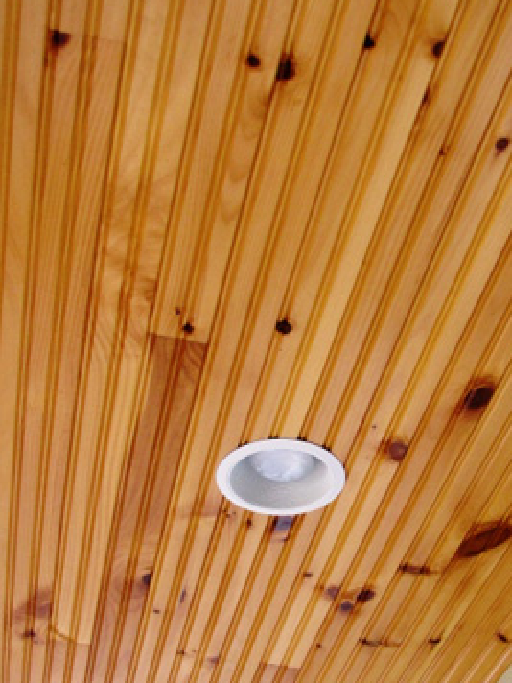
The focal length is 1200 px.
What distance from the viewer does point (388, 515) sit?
244 centimetres

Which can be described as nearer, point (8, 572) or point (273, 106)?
point (273, 106)

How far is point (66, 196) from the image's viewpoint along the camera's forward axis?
1.85 m

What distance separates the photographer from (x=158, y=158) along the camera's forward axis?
1794 millimetres

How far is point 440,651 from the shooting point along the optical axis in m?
2.91

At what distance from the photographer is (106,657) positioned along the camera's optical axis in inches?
113

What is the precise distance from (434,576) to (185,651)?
2.15 feet

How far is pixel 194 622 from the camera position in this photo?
9.07 feet

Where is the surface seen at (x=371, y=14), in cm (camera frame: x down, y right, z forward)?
(-42, 15, 162)

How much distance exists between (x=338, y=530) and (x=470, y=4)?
3.98 ft

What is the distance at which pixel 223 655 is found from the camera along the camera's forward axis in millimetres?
2884

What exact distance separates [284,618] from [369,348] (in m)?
0.94

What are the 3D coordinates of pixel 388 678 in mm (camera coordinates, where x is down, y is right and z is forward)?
(856, 335, 2988)

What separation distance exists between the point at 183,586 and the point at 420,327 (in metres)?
0.94

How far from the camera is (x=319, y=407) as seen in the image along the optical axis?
7.22ft

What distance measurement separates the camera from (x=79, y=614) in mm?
2737

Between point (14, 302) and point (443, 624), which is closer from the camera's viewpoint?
point (14, 302)

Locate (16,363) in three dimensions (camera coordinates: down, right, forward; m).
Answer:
(0.04, -0.41, 2.12)

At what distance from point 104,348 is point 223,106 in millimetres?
538

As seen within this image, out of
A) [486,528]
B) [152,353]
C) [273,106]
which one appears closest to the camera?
[273,106]

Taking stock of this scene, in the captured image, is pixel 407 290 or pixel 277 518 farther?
pixel 277 518

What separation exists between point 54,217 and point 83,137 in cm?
16

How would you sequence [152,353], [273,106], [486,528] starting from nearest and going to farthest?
[273,106] < [152,353] < [486,528]
